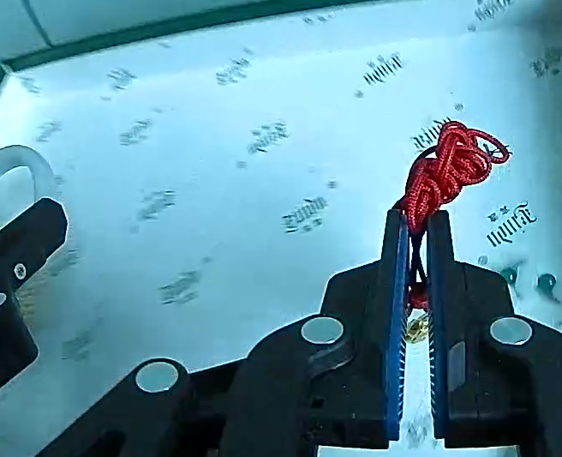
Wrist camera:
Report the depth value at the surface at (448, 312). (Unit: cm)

8.7 cm

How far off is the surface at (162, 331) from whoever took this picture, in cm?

21.0 cm

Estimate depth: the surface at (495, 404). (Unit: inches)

2.7 in

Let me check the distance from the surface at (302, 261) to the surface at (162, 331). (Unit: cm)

6.6 cm

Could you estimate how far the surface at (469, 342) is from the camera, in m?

0.080 m

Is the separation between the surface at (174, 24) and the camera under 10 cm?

No

